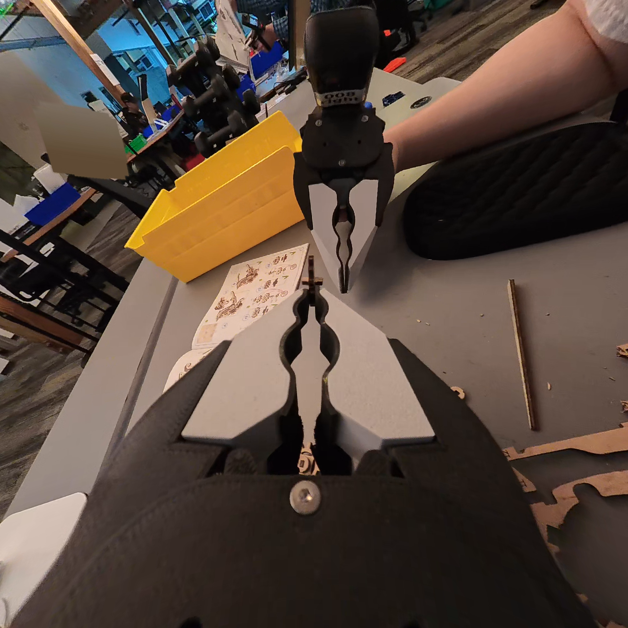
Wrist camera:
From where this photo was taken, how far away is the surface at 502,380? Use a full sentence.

The camera sees the surface at 502,380 at a depth of 16.7 centimetres.

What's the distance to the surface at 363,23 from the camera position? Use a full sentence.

Looking through the camera, the surface at 363,23 is about 15.0 centimetres away.

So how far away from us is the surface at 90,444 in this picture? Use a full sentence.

From the lens, the surface at 90,444 is about 32.0 centimetres away.

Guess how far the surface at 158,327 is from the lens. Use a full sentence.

From the viewpoint of this photo, the surface at 158,327 is 41.6 centimetres away.

